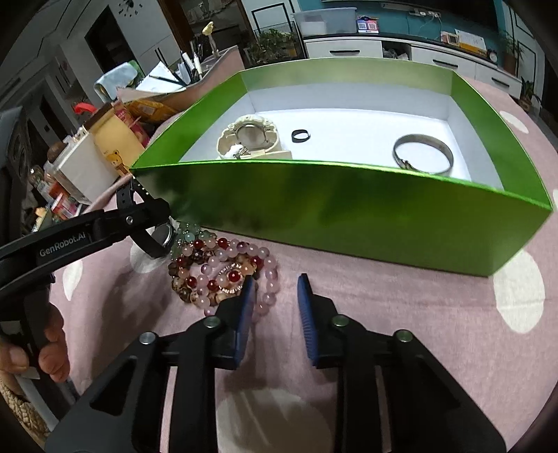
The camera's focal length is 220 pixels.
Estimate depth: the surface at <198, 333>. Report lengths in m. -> Somewhere near 0.071 m.
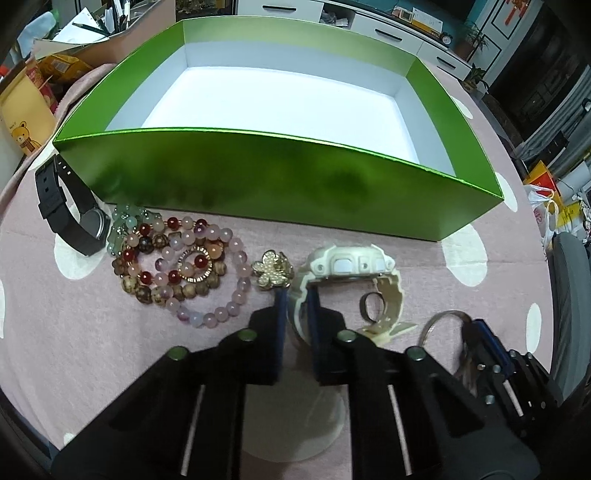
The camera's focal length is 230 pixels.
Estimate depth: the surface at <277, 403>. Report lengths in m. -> Somewhere near 0.104 m.
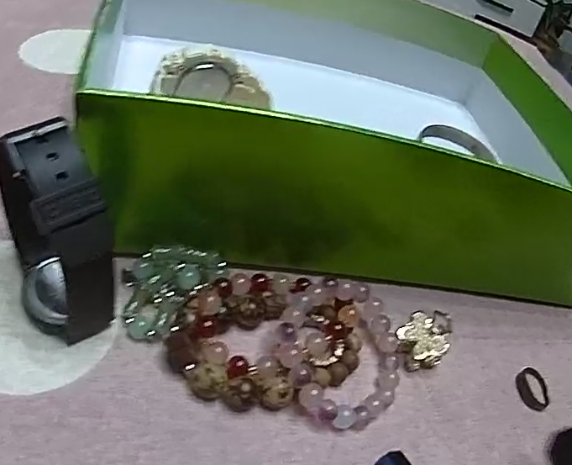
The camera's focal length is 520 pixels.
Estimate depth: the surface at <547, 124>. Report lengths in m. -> Somewhere near 0.309 m.
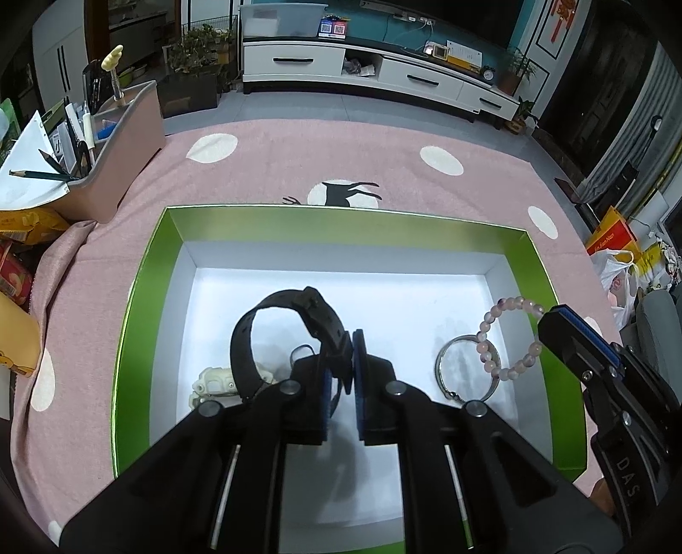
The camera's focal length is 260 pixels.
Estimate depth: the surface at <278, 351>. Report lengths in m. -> Somewhere near 0.173 m.
